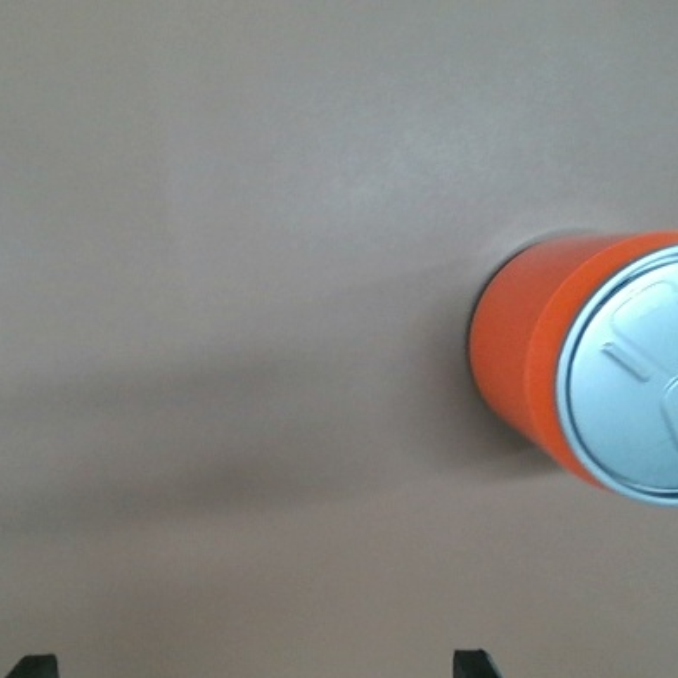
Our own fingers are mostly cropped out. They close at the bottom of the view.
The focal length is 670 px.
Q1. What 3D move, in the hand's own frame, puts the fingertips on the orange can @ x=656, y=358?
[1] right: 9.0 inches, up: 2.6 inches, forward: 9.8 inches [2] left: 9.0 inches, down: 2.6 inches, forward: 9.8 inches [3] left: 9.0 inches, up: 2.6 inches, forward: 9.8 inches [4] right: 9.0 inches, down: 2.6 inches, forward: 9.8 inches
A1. 1

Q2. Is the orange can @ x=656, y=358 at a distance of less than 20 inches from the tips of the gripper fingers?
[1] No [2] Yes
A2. 2

